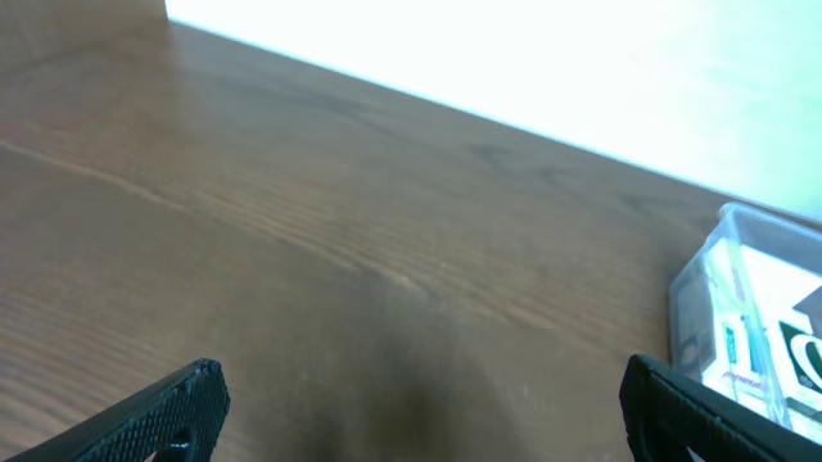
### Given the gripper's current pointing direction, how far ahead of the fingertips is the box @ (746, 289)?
Around 16.8 cm

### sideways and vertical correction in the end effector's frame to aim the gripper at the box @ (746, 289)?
22.9 cm to the right; 8.9 cm down

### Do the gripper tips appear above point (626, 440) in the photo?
Yes

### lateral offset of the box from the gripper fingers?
22.9 cm to the right

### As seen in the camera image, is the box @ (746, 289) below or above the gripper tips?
Above

